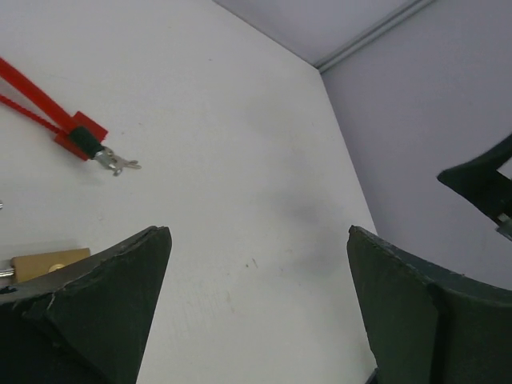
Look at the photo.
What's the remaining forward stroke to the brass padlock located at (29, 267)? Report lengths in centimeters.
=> roughly 1.4 centimeters
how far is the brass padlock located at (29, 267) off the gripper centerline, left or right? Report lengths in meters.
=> left by 0.155 meters
